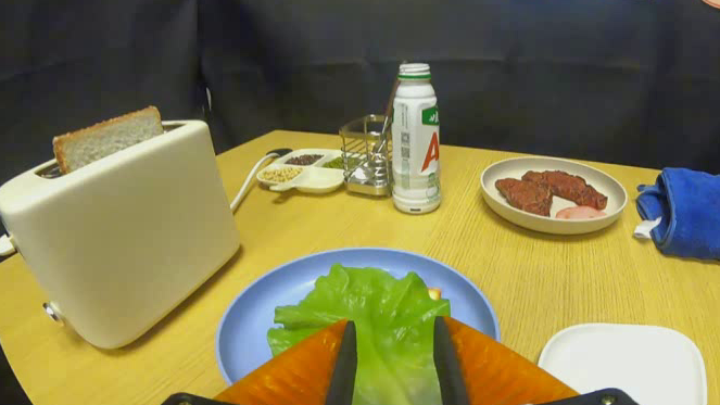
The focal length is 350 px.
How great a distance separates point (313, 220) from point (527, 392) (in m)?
0.387

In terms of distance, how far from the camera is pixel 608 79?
1.711ft

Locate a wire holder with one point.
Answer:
[366, 155]

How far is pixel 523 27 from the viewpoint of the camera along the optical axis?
558 mm

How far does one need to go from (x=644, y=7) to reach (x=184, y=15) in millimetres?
1166

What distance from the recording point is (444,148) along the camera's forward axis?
0.695 meters

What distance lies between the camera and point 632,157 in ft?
1.854

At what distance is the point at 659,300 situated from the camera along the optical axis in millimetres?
227

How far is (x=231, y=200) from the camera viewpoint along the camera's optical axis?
50.3 centimetres

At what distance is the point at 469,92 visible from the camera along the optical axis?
2.209 ft

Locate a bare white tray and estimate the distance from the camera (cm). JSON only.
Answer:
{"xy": [627, 374], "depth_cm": 16.6}

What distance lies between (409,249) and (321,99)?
57.6cm

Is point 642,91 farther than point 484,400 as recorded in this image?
Yes

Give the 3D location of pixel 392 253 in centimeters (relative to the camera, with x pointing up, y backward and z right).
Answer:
(-5.5, -32.2, 3.0)

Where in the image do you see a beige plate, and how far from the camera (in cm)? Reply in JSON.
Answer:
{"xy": [493, 200], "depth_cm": 41.0}

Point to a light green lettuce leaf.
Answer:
[363, 300]

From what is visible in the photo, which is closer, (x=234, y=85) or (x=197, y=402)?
(x=197, y=402)

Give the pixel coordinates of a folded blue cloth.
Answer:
(710, 215)

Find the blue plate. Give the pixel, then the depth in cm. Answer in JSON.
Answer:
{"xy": [247, 334], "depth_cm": 24.4}

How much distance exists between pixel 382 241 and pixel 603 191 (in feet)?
1.073

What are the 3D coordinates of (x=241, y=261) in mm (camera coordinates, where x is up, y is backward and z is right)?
(-75, -364, -130)

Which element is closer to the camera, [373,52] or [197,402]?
[197,402]

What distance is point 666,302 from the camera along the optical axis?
22.0 cm
